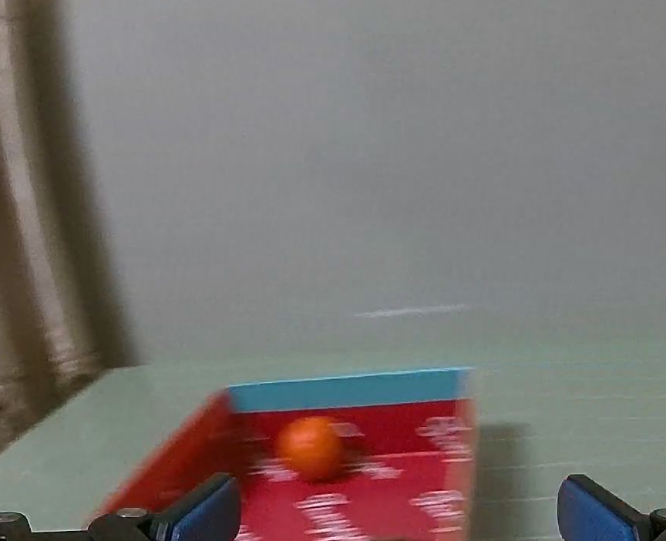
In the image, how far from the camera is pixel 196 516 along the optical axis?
0.107m

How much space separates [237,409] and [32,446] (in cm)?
26.6

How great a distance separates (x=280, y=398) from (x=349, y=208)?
284 mm

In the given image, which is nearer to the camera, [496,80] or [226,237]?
[496,80]

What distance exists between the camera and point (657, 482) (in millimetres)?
260

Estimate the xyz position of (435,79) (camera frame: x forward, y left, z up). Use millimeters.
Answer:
(548, -97, 191)

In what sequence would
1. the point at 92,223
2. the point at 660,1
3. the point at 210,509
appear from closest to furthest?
the point at 210,509, the point at 660,1, the point at 92,223

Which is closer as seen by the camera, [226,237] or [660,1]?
[660,1]

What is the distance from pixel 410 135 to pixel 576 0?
21.8cm

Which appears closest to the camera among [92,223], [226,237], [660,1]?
[660,1]

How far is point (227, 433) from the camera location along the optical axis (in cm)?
36.7

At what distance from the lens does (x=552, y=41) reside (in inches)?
19.60

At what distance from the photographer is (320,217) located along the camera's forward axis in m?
0.622

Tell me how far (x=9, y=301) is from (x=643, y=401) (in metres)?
0.716

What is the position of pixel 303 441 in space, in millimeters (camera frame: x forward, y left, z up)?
(333, 19, -101)

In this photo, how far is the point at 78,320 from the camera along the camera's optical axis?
28.18 inches

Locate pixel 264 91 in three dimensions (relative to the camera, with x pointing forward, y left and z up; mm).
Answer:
(613, 77, 197)

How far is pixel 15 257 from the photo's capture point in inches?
27.07

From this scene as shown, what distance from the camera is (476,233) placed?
0.566 metres

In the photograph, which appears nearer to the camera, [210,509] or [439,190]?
[210,509]

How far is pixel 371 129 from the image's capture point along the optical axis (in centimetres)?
58.2

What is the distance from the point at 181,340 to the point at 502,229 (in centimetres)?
41.9

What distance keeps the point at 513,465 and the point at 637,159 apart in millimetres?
340
